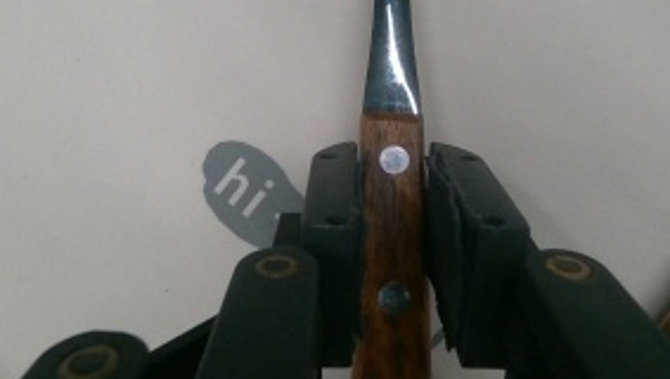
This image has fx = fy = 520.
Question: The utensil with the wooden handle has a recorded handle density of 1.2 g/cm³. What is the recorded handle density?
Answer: 1.2 g/cm³

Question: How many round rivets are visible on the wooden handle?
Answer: Two rivets

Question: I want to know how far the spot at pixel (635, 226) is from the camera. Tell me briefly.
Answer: 0.112 m, roughly.

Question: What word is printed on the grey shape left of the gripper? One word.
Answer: hi

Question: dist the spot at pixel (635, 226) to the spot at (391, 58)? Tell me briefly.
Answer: About 0.066 m apart.

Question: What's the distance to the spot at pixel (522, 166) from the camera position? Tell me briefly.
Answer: Approximately 0.116 m.

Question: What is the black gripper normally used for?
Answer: It is used to grasp and hold objects.

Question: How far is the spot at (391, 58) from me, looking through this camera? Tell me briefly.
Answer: It's about 0.102 m away.

